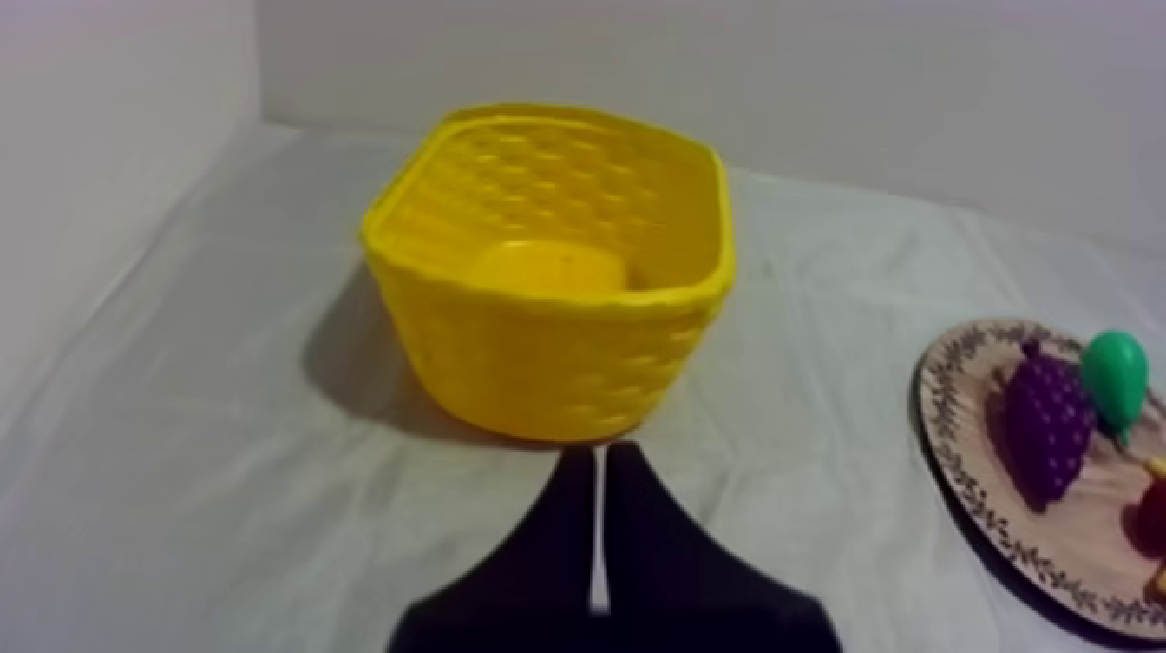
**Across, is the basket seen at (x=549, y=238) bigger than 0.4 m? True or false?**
False

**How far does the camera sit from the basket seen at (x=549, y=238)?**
~525 mm

